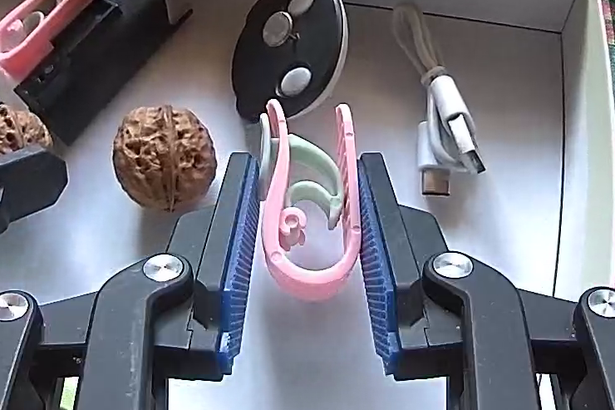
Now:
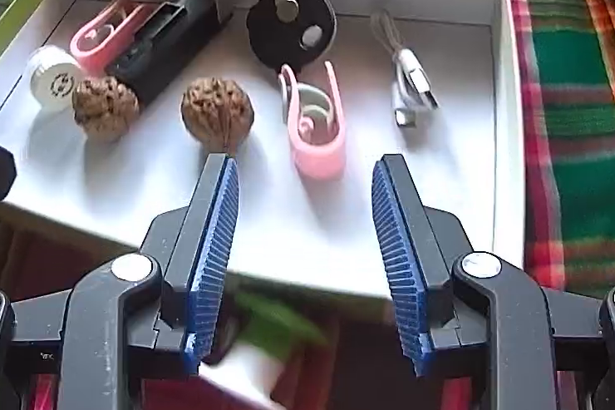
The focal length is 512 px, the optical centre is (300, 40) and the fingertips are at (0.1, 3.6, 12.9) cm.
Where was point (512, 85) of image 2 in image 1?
[602, 141]
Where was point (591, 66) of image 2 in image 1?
out of view
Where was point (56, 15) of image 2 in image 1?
out of view
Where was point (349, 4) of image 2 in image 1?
out of view
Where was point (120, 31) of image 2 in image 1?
[50, 23]
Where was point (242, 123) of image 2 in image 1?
[195, 179]
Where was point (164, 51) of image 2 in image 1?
[90, 66]
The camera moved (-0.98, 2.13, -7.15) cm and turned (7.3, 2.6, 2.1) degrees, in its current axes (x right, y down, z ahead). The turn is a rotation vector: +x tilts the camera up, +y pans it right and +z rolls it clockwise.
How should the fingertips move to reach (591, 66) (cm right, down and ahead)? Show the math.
Match in image 1: out of view, so can't triangulate
Depth ≈ 20.6 cm
Right of the camera ≈ 13.3 cm
Down from the camera ≈ 1.2 cm
Offset = (right, down, depth) − fingertips = (13.3, 1.2, 20.6) − (0.1, 3.6, 12.9) = (13.2, -2.4, 7.7) cm
Between the fingers? no
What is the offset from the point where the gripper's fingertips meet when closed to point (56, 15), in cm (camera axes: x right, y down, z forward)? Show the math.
Match in image 1: out of view, so can't triangulate
Depth ≈ 26.4 cm
Right of the camera ≈ -13.7 cm
Down from the camera ≈ -1.4 cm
Offset = (right, down, depth) − fingertips = (-13.7, -1.4, 26.4) − (0.1, 3.6, 12.9) = (-13.8, -5.0, 13.5) cm
Between the fingers? no
